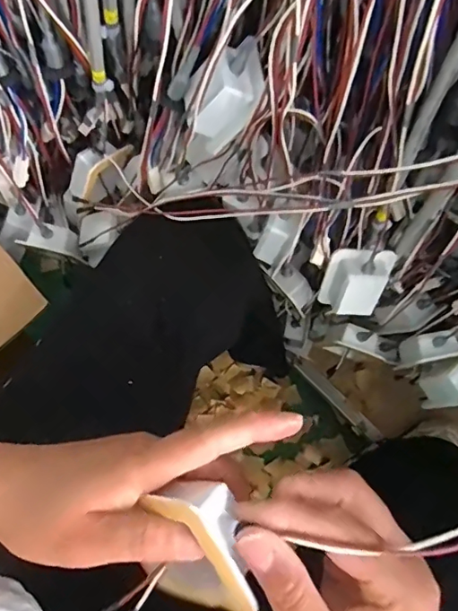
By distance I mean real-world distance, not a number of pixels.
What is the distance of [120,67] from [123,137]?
103 millimetres

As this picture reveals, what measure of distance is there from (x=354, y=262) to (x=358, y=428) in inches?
19.92

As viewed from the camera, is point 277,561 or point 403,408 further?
point 403,408

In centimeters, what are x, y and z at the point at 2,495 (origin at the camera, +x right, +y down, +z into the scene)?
(-11.1, 9.3, 24.2)

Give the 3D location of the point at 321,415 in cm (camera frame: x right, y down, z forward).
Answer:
(18.5, 22.1, 100.0)

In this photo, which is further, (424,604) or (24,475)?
(24,475)

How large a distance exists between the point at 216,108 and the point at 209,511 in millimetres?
296

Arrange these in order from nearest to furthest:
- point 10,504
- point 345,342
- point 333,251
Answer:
point 10,504, point 333,251, point 345,342

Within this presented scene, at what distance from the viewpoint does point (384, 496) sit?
86.9cm

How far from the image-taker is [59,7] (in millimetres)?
390

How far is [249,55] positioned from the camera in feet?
1.237

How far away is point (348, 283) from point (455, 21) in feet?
0.794

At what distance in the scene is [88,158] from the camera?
0.493 m

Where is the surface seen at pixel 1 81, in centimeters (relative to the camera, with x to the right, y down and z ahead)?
(-19.4, -19.1, 43.0)

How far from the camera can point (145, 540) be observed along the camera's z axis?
0.214 meters

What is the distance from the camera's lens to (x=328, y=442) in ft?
3.217

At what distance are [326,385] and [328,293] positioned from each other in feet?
1.445

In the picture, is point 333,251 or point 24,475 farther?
point 333,251

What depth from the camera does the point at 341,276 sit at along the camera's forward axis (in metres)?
0.498

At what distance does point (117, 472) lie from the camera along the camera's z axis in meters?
0.227

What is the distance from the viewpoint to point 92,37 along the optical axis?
0.391m

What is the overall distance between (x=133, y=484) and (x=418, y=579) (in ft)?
0.418

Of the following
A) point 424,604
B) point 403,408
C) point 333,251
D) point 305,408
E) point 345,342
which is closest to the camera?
point 424,604
